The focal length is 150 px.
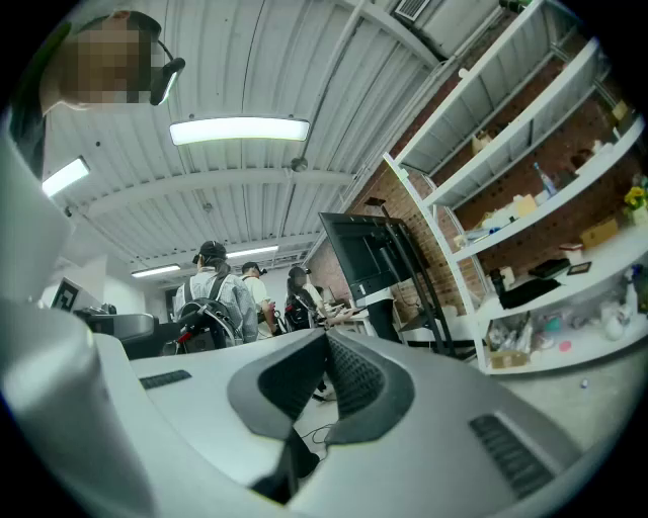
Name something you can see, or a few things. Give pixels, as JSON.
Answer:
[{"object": "black strutted stand", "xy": [430, 310]}]

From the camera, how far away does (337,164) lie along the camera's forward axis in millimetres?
2178

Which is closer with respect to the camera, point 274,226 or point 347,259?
point 347,259

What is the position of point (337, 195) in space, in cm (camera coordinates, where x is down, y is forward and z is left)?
(-119.0, 291.1, -24.2)

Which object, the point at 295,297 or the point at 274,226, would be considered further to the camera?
the point at 274,226

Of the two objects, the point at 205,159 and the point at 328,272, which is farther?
the point at 328,272

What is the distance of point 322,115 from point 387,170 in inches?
42.34

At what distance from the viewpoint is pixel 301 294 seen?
1.522 m

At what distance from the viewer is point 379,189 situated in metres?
2.047

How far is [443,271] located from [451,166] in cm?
109.7

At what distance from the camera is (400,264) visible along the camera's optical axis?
1.205m

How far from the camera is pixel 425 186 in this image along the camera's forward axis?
144.2 centimetres

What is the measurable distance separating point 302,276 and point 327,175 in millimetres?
1587

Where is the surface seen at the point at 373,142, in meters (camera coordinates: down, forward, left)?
(-1.682, 1.910, -0.704)

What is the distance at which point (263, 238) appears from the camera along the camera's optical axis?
3.491 metres

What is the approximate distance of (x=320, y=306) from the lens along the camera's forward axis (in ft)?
5.085

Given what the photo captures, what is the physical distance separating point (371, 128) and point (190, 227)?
10.901 feet

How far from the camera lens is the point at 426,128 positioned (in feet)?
2.493
